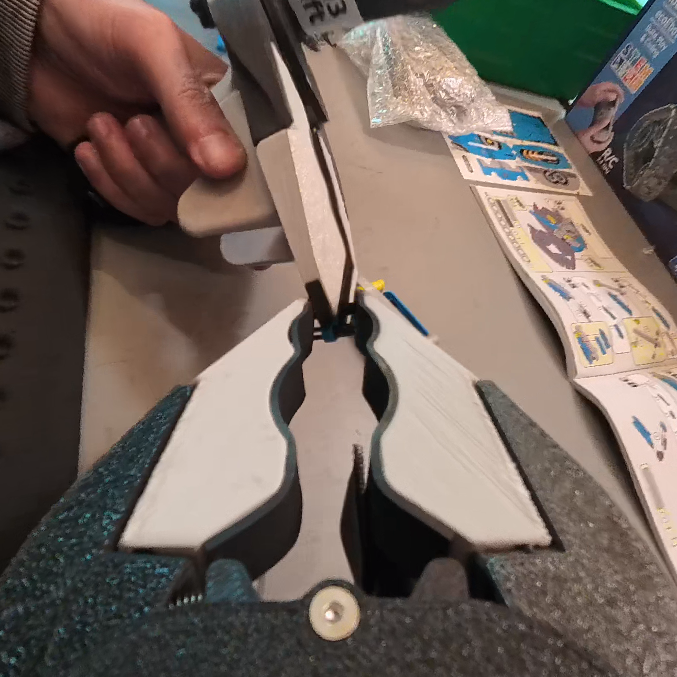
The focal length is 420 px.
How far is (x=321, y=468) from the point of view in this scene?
203 mm

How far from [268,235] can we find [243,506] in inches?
5.49

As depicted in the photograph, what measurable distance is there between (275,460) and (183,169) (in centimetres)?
15.4

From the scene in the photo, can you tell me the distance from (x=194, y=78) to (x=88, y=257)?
0.338 ft

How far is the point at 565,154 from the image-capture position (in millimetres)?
467

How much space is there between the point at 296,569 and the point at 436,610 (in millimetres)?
145

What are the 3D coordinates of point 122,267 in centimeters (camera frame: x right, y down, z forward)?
(-11.1, -3.6, 21.8)

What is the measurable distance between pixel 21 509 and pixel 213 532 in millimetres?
121

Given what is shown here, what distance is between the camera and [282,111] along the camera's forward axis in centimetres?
13.9

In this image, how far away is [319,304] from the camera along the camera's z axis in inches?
5.62

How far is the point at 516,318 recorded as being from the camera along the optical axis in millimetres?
306

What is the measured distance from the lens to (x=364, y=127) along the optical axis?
358mm

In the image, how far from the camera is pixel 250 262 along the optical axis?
18.6 cm

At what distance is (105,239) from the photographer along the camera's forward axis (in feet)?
0.729

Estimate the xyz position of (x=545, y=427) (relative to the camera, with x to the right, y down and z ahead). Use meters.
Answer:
(0.129, 0.057, 0.264)

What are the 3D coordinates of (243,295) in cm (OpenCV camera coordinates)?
(-5.3, -2.3, 23.5)

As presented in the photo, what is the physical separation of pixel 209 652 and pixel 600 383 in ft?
1.022

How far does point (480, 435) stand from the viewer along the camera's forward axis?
8.1cm
